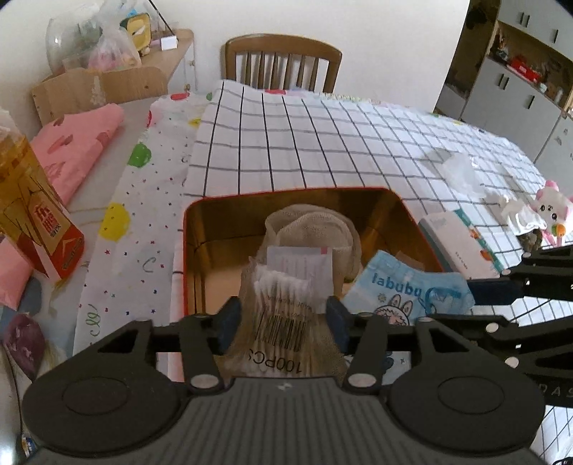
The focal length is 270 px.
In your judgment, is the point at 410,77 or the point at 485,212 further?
the point at 410,77

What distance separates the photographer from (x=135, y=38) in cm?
53.4

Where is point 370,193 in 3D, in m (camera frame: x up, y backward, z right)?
(0.040, -0.229, 0.077)

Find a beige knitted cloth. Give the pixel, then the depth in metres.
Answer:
[312,225], 0.198 metres

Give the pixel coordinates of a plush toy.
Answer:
(552, 211)

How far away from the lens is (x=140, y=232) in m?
0.246

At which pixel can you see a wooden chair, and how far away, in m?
[283, 57], 0.915 m

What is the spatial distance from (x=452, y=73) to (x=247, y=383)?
349.1 cm

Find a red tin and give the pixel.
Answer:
(190, 250)

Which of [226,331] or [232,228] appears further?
[232,228]

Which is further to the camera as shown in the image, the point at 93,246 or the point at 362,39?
the point at 362,39

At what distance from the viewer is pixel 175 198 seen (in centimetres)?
27.9

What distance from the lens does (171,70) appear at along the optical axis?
50.0 cm

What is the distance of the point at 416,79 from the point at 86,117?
1.425 meters

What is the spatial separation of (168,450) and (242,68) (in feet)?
3.841

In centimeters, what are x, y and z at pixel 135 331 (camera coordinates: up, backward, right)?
(-3.3, -8.1, -5.3)

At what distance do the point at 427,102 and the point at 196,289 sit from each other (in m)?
1.568

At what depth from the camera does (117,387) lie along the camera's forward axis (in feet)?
0.161

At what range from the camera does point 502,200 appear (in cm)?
36.2

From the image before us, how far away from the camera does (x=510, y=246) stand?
29.3 centimetres

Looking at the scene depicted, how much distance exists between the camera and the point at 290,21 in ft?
2.714
